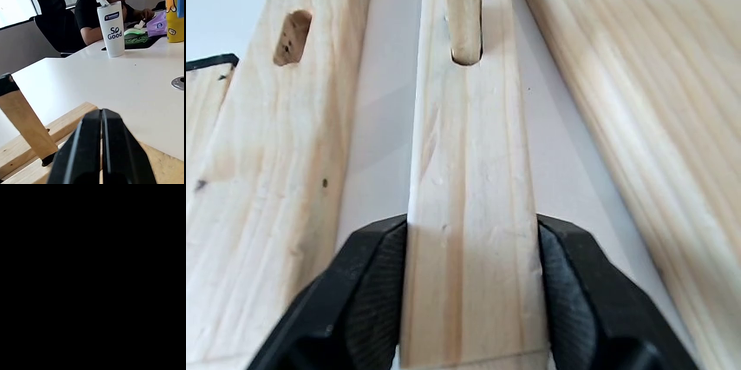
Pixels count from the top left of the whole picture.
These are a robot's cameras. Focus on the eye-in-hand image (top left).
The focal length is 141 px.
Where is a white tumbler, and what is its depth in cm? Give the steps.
Location: (112, 23)
Edges: (101, 27), (123, 25)
Span in pixels = √((123 − 101)² + (27 − 25)²) = 22 px
True span ≈ 7.8 cm
Depth = focal length × true span / span in pixels = 141 × 7.8 / 22 = 50.0 cm
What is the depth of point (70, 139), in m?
0.069
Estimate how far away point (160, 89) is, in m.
0.270
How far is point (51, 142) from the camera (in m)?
0.157
